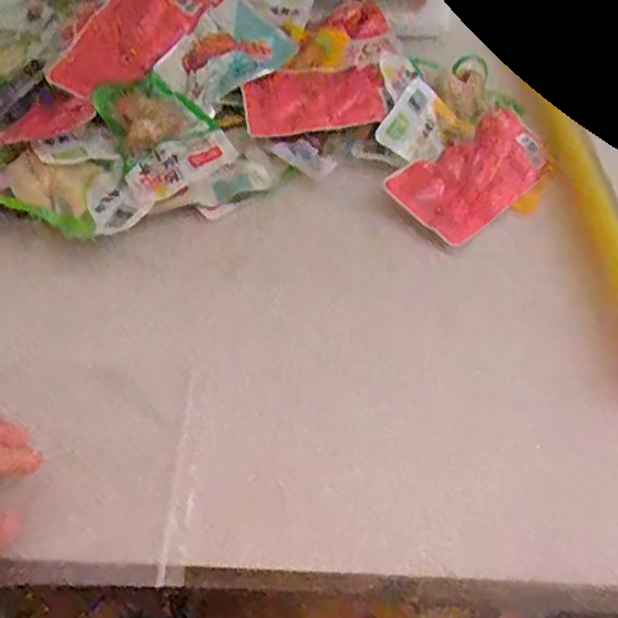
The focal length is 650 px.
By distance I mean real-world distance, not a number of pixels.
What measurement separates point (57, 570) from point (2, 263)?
0.24 metres

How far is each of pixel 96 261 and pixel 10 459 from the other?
161 millimetres

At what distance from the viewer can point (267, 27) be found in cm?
55.4

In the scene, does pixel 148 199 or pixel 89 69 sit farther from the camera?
pixel 89 69

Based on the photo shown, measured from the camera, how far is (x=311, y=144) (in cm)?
52.0

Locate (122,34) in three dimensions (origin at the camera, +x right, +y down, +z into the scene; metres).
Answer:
(-0.161, -0.237, 0.563)

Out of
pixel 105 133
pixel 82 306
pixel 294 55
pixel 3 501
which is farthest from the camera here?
pixel 294 55

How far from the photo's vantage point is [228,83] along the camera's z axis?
0.53 meters

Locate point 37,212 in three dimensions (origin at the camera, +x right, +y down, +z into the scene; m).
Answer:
(-0.200, -0.071, 0.479)

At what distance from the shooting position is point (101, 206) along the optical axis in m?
0.48

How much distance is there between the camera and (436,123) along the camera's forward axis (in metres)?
0.53

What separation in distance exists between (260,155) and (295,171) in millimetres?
30

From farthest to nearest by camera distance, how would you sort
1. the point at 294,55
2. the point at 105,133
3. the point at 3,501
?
the point at 294,55 → the point at 105,133 → the point at 3,501

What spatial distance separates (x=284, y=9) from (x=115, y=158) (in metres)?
0.20

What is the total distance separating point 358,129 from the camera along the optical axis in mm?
528

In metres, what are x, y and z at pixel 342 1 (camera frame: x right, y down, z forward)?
(0.032, -0.291, 0.616)

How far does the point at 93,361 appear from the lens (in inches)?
17.44

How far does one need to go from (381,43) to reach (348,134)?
0.14 m

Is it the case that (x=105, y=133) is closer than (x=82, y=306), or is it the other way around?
(x=82, y=306)

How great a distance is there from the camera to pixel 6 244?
0.48 m

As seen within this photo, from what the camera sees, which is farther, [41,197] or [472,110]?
[472,110]

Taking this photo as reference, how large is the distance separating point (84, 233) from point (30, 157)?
81mm

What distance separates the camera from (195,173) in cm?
48.3
